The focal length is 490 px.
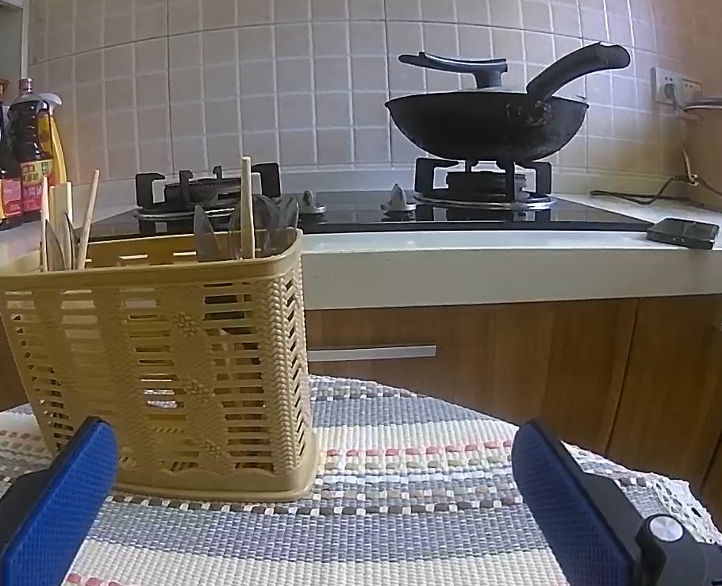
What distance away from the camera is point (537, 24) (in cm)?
89.8

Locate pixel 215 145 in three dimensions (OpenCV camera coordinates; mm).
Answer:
(-293, -303, 935)

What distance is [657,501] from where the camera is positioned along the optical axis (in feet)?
0.78

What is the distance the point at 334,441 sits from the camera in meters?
0.32

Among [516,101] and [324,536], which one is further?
[516,101]

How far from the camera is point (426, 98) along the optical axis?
23.68 inches

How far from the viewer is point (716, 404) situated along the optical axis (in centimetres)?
49.9

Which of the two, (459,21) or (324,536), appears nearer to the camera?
(324,536)

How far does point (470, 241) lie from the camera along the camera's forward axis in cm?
43.5

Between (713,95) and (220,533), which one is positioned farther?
(713,95)

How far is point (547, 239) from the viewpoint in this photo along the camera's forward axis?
45.6 centimetres

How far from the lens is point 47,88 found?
0.86m

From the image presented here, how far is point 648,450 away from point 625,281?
25.2 cm

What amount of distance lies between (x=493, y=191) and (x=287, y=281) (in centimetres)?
51.5

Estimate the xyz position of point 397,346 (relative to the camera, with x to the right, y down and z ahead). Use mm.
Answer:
(33, 48, 440)

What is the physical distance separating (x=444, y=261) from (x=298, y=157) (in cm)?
62.9

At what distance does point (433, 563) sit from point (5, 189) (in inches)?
34.14

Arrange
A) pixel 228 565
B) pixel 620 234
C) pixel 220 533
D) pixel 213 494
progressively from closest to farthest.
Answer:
pixel 228 565 < pixel 220 533 < pixel 213 494 < pixel 620 234

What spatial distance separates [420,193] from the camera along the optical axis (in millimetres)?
720

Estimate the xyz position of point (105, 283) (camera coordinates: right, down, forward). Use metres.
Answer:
(-0.128, -0.005, 0.222)

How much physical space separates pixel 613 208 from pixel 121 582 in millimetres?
774

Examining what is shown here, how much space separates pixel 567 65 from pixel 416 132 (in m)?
0.28

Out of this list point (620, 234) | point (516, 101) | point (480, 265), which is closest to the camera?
point (480, 265)
